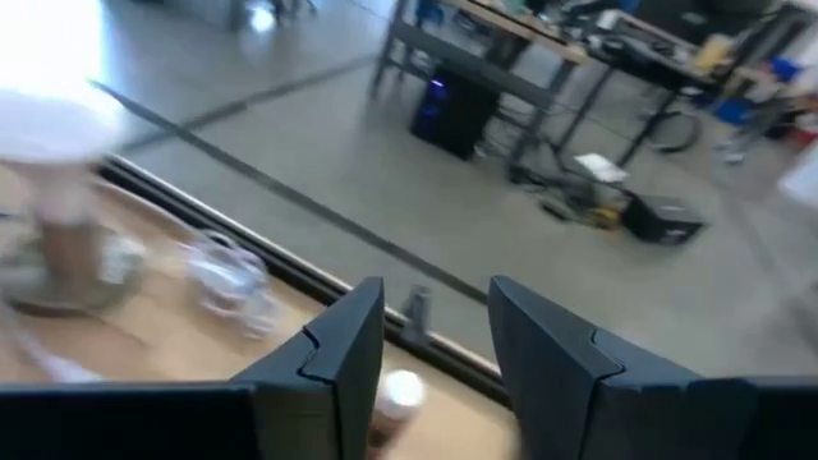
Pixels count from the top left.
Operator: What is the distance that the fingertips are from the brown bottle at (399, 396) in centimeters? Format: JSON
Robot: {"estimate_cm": 19.7}
